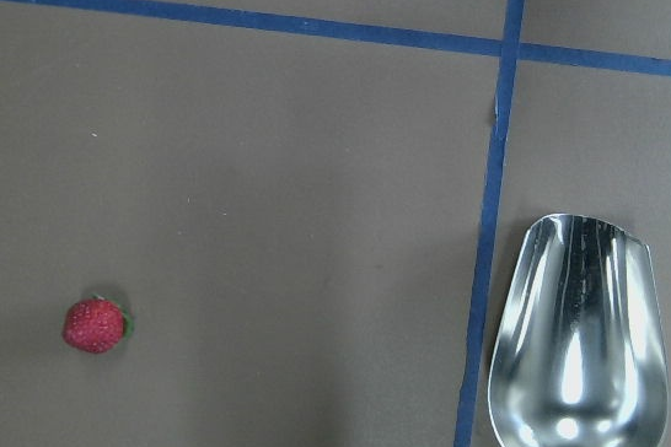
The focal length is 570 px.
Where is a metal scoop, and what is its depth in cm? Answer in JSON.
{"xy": [579, 353], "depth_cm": 31.9}
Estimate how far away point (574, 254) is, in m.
0.324
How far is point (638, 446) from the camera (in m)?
0.311
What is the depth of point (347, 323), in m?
0.339
